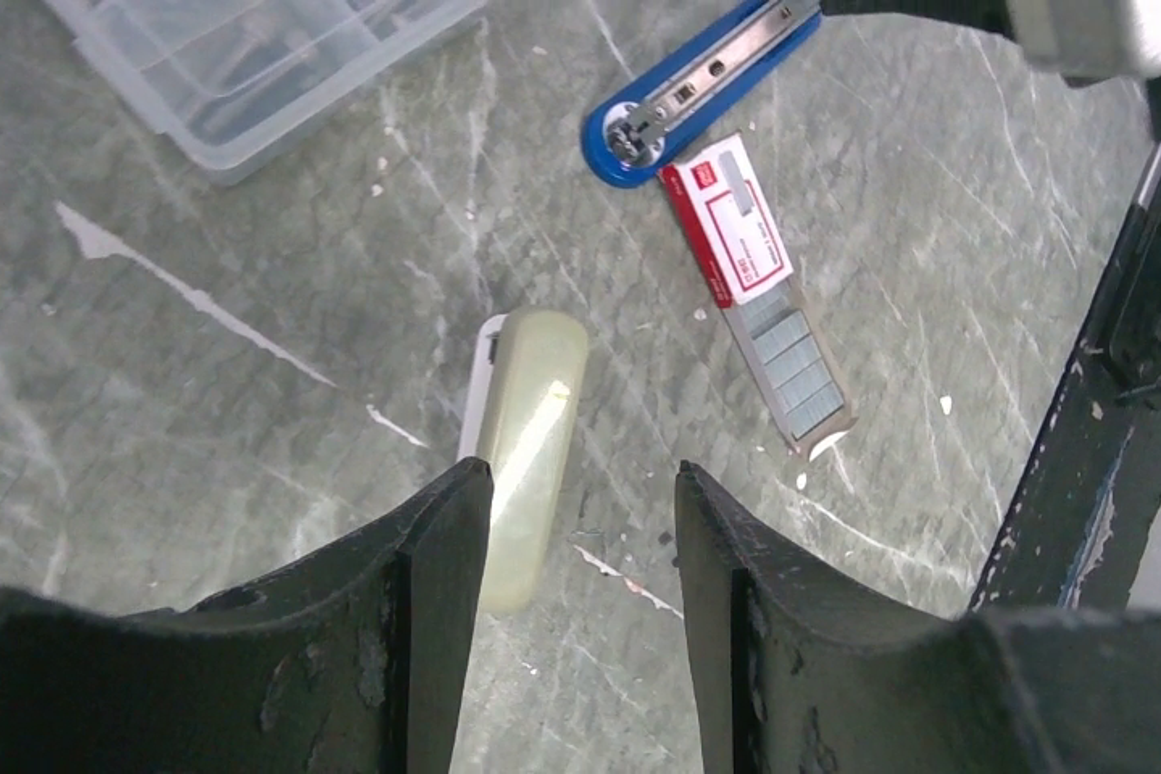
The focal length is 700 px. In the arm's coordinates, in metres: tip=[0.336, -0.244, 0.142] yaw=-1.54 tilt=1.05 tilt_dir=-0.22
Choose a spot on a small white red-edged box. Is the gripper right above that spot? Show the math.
Small white red-edged box: pixel (739, 242)
Where the gripper would land: (460, 470)
Gap right in the picture ≈ 0.113 m
Gap up in the picture ≈ 0.099 m
Picture right, in the arm's axes = (cos(yaw), sin(yaw)) = (cos(-1.54), sin(-1.54)) = (0.031, -1.000)
Picture up, in the arm's axes = (-sin(yaw), cos(yaw)) = (1.000, 0.031)
Move = gap right × picture right + gap up × picture up = 0.113 × (0.031, -1.000) + 0.099 × (1.000, 0.031) = (0.103, -0.110) m
Target = tip + move = (0.336, -0.244) + (0.103, -0.110) = (0.439, -0.354) m
Distance to move = √(0.103² + (-0.110)²) = 0.151 m
Lined up (within 0.02 m)? 0.151 ≥ 0.02, so no
